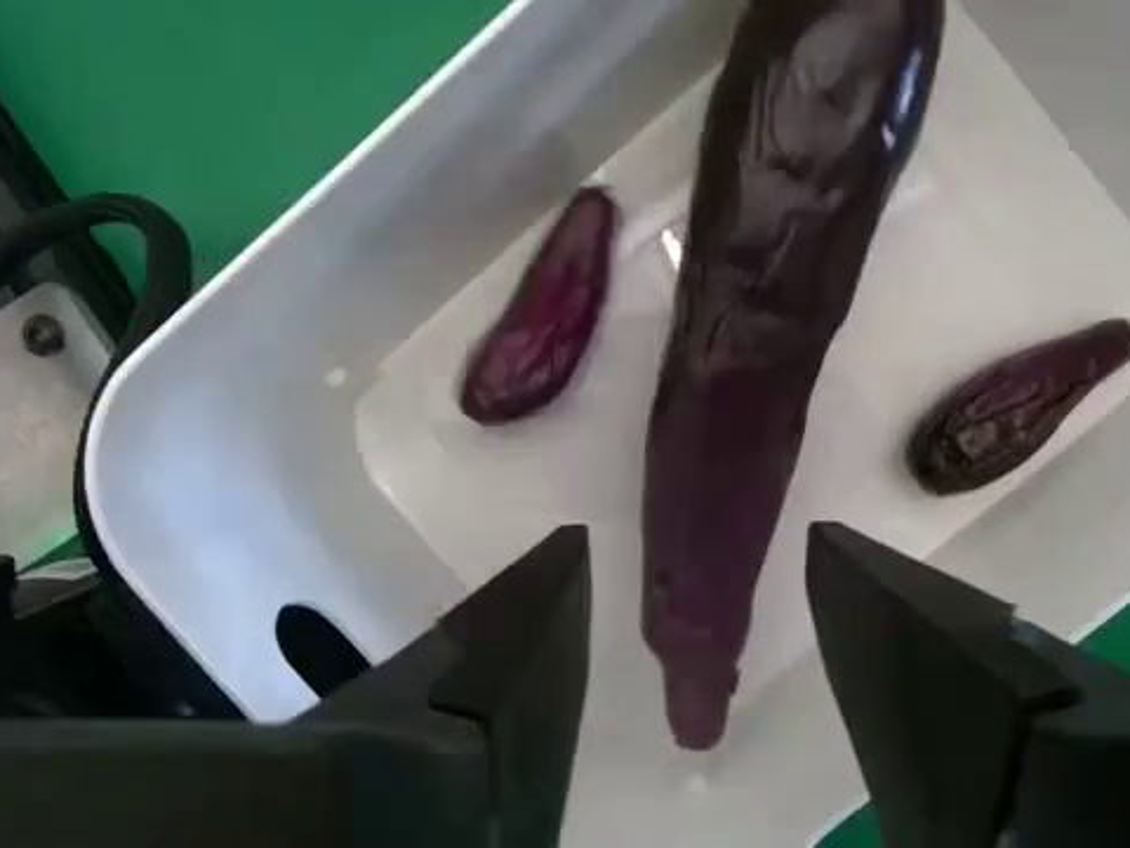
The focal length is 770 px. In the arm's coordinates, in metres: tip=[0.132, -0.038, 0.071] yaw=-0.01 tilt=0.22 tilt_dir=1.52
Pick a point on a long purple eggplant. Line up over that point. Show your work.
Long purple eggplant: pixel (770, 354)
Going straight down, the gripper lands at: (671, 499)
Gap right in the image ≈ 0.019 m
Gap up in the image ≈ 0.029 m
Image right, in the arm's axes = (cos(yaw), sin(yaw)) = (cos(-0.01), sin(-0.01)) = (1.000, -0.010)
Image up, in the arm's axes = (-sin(yaw), cos(yaw)) = (0.010, 1.000)
Move = gap right × image right + gap up × image up = 0.019 × (1.000, -0.010) + 0.029 × (0.010, 1.000) = (0.019, 0.029) m
New position = tip + move = (0.132, -0.038) + (0.019, 0.029) = (0.151, -0.009) m
Length of the move = √(0.019² + 0.029²) = 0.035 m
Lined up to begin with (within 0.02 m)? 0.035 ≥ 0.02, so no
